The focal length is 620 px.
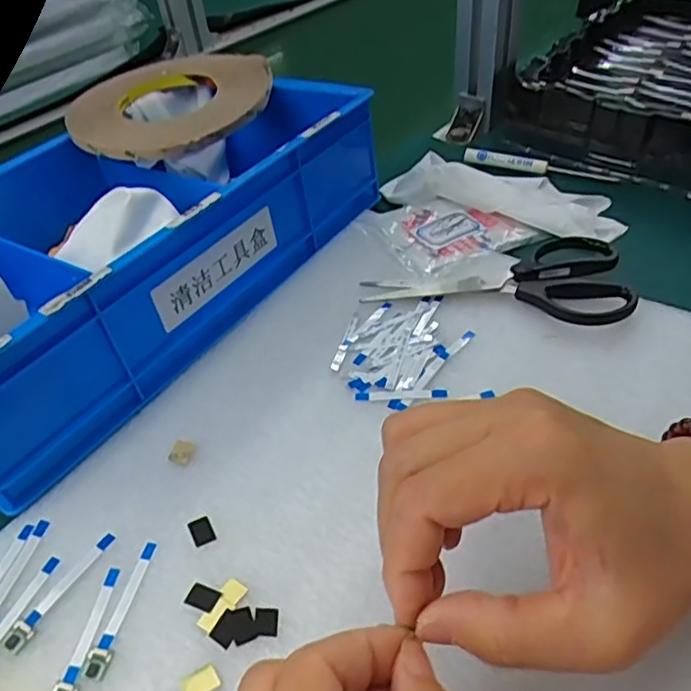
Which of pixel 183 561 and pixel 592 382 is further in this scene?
pixel 592 382

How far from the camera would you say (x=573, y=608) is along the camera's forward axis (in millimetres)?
190

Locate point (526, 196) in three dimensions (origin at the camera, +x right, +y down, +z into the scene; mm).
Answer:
(139, -115, 481)

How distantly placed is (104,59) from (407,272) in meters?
0.622

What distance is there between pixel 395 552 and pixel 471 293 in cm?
23.3

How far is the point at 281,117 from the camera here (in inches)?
20.52

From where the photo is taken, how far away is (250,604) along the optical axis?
271 mm

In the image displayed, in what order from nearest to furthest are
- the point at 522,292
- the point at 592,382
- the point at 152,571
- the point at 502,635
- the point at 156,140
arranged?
the point at 502,635, the point at 152,571, the point at 592,382, the point at 522,292, the point at 156,140

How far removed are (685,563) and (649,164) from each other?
36.7 cm

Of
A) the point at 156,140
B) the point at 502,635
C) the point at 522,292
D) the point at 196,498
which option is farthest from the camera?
the point at 156,140

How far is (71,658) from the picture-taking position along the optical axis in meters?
0.259

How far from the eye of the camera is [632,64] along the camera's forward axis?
1.869 ft

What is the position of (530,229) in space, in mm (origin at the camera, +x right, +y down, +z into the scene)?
(133, -84, 452)

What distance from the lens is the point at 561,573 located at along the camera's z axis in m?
0.197

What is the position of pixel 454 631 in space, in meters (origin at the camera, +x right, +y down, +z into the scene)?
(0.034, 0.090, 0.196)

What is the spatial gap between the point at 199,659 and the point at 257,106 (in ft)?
1.221

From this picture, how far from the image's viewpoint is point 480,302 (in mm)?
394

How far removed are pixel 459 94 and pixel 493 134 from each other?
0.054 meters

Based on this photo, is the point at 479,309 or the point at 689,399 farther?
the point at 479,309

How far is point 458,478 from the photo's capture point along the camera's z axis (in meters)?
0.196

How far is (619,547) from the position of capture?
0.187 meters

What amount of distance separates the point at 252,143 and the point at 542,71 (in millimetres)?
284

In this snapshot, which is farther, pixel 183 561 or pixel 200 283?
pixel 200 283
